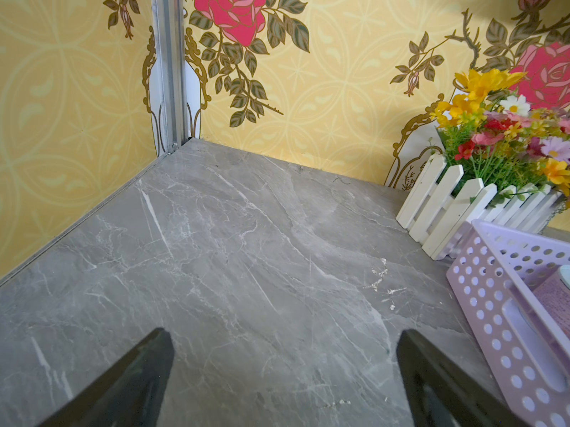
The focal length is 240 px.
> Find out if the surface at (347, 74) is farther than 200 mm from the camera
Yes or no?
yes
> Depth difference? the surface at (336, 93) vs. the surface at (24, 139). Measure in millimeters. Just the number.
213
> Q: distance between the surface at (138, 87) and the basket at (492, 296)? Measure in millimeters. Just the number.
546
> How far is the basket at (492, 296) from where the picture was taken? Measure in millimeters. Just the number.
242
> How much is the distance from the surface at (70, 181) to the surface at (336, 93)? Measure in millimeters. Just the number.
442
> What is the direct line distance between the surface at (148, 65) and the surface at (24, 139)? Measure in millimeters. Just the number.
233
